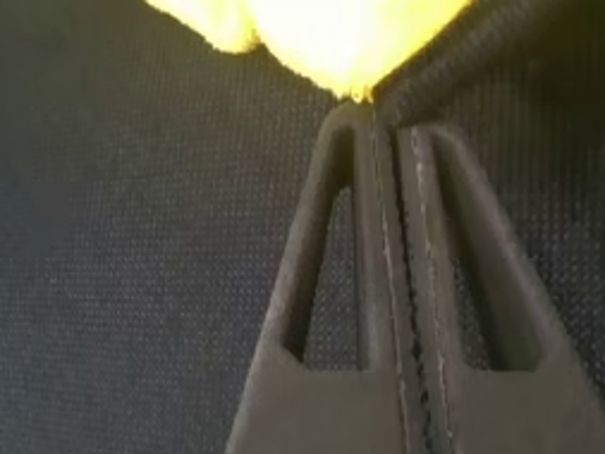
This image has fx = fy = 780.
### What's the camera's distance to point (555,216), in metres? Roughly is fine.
0.13

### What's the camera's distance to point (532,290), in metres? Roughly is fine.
0.09

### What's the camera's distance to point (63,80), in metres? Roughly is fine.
0.20

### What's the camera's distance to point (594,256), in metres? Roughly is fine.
0.13

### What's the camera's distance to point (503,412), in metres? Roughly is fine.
0.08

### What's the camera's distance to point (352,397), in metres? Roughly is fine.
0.08

